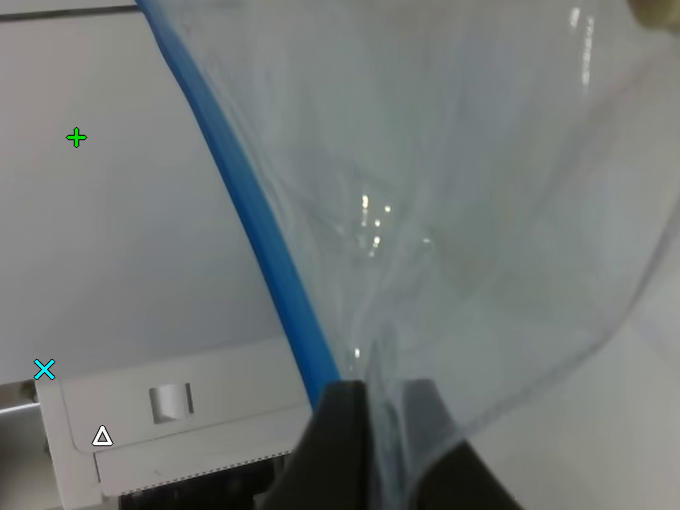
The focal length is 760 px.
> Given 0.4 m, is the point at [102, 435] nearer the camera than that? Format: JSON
{"estimate": false}
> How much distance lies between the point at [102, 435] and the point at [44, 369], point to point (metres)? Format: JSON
{"estimate_m": 0.221}
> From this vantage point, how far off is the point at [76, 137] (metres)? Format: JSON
{"estimate_m": 0.652}
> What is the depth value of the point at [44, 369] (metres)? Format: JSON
{"estimate_m": 0.729}
